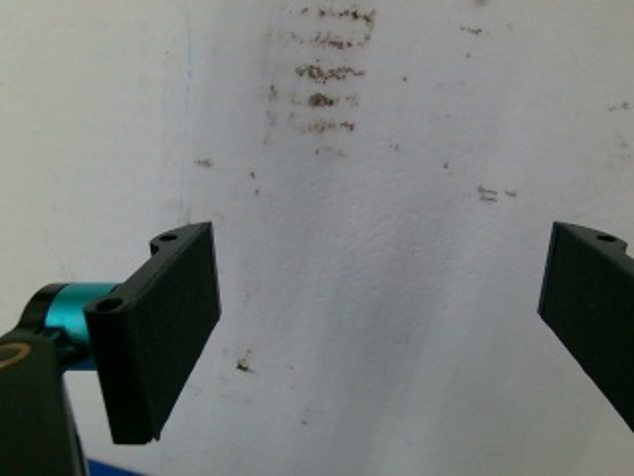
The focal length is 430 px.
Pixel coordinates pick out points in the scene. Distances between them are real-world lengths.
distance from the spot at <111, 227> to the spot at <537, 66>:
20.5 cm
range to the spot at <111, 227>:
21.8 cm
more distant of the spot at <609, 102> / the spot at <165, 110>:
the spot at <165, 110>
